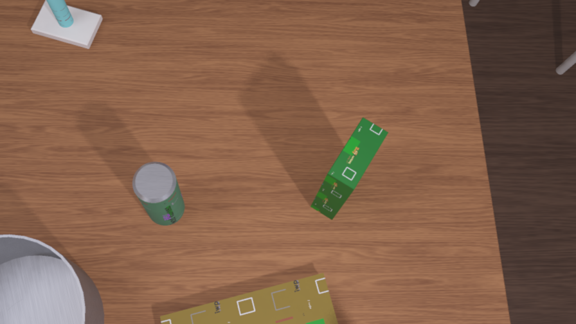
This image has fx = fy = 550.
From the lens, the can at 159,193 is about 26.5 in away.
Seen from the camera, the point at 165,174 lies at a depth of 26.9 in.
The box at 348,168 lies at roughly 26.7 in from the camera.
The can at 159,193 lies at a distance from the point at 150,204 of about 0.7 in.
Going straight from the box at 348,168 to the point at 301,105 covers 9.1 in.
